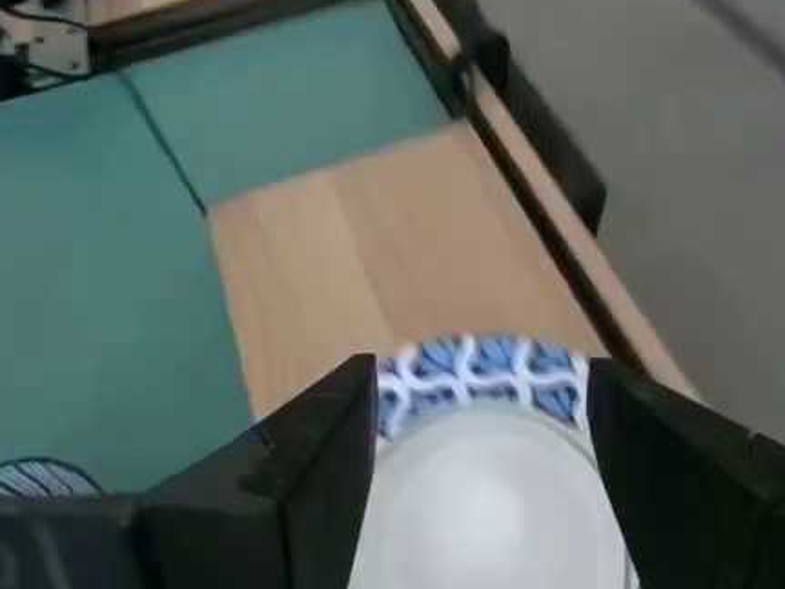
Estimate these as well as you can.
**Work out how far the gripper fingertips are from the bowl at pixel <478, 485>. Measure in mm.**
Estimated at 175 millimetres.

